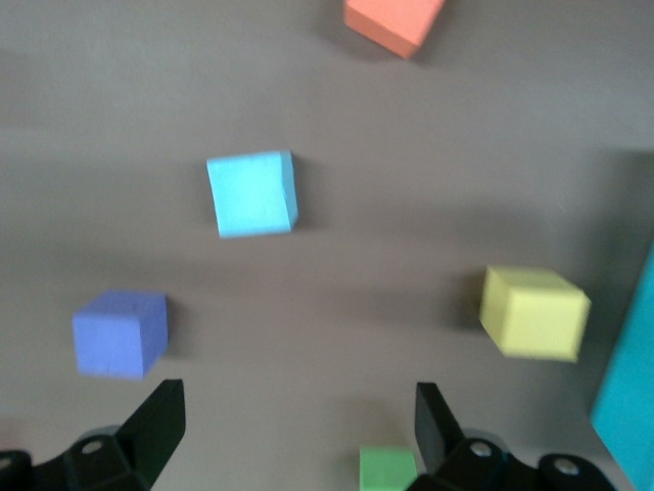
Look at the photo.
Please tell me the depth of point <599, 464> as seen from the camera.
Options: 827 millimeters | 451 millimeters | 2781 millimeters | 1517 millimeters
451 millimeters

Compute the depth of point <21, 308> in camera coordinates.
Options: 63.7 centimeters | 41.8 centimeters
41.8 centimeters

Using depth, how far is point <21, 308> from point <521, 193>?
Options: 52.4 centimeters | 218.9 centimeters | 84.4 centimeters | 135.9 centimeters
52.4 centimeters

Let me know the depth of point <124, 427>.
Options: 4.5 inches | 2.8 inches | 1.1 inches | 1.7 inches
4.5 inches

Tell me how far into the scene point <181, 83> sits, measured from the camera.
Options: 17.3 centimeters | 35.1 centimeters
35.1 centimeters

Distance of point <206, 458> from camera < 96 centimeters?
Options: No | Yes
Yes

